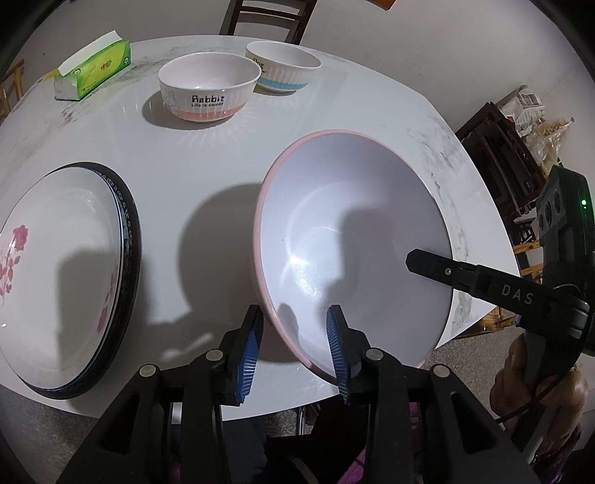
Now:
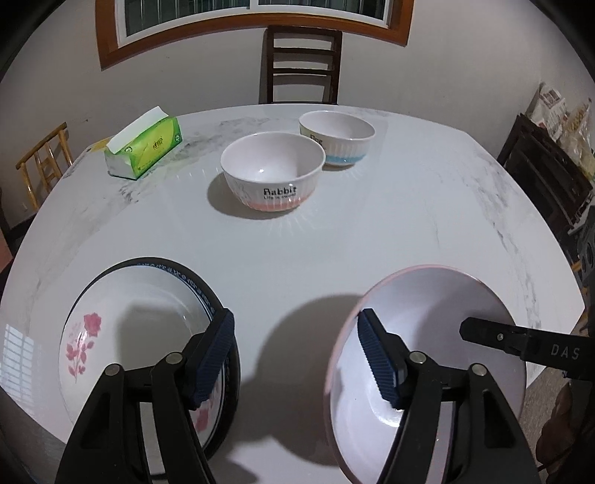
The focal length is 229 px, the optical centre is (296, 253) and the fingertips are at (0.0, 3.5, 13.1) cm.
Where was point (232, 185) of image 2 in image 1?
[164, 94]
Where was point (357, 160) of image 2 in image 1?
[298, 88]
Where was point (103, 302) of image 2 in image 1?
[32, 212]
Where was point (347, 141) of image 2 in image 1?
[288, 67]
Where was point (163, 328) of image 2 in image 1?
[80, 235]
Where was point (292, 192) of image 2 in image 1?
[220, 101]
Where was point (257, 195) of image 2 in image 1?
[185, 102]
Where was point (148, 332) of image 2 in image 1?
[68, 240]
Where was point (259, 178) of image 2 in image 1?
[190, 87]
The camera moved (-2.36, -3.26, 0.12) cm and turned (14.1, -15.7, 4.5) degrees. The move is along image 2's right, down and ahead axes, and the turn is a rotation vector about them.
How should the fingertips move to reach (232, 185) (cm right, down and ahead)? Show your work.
Match in image 1: (164, 94)
Lens distortion: too large to triangulate
Estimated depth ≈ 21.8 cm
Right of the camera ≈ -6.5 cm
Down from the camera ≈ -6.9 cm
From the fingertips = (right, down, depth) − fingertips = (-6.5, -6.9, 21.8) − (0.0, 3.5, 13.1) = (-6.5, -10.4, 8.7) cm
Between the fingers? no
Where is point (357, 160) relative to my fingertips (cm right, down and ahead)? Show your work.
Match in image 1: (298, 88)
Lens distortion: too large to triangulate
Estimated depth ≈ 30.6 cm
Right of the camera ≈ 8.9 cm
Down from the camera ≈ -13.5 cm
From the fingertips = (right, down, depth) − fingertips = (8.9, -13.5, 30.6) − (0.0, 3.5, 13.1) = (8.9, -17.0, 17.5) cm
Between the fingers? no
